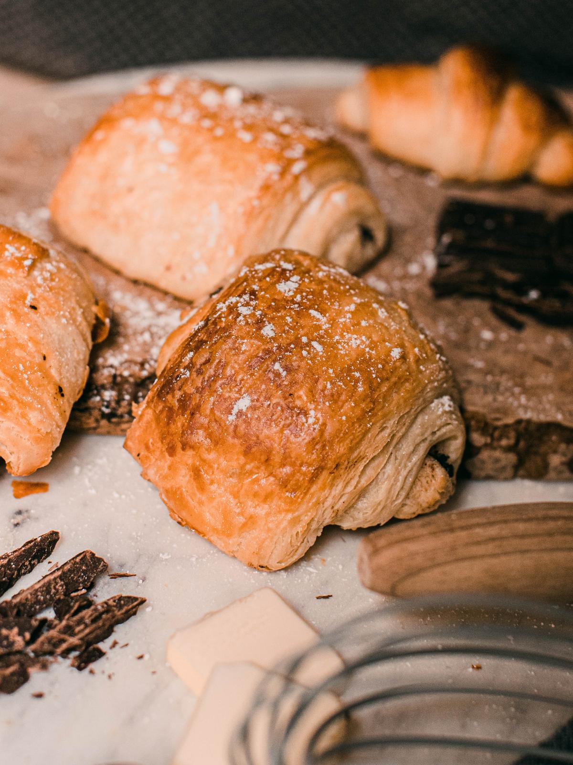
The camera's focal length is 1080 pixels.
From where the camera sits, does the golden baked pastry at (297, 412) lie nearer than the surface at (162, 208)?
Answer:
Yes
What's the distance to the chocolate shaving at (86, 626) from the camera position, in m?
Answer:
0.295 meters
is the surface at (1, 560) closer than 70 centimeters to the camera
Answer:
Yes
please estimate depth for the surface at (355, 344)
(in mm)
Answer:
306 millimeters
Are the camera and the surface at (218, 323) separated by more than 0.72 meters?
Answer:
No
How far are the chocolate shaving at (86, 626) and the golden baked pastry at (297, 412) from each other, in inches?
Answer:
3.2 inches
